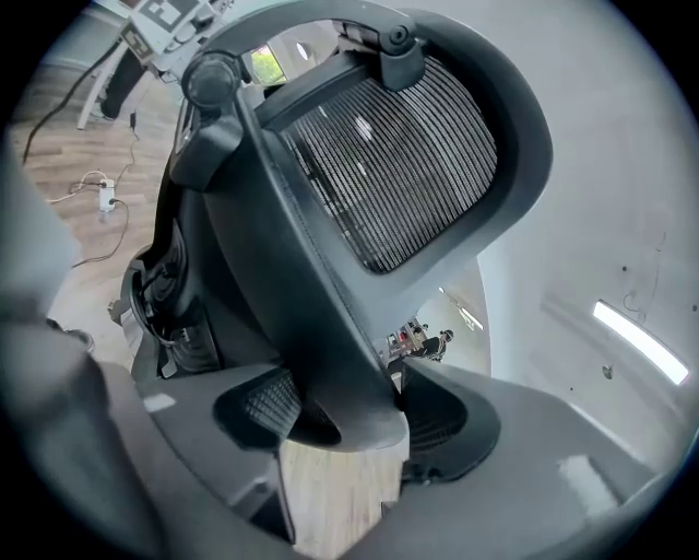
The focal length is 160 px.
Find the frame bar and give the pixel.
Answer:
[311,296]

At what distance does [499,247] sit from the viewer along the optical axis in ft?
5.45

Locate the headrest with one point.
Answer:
(404, 154)

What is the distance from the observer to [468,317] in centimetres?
409.3

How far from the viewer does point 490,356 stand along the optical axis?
2313mm
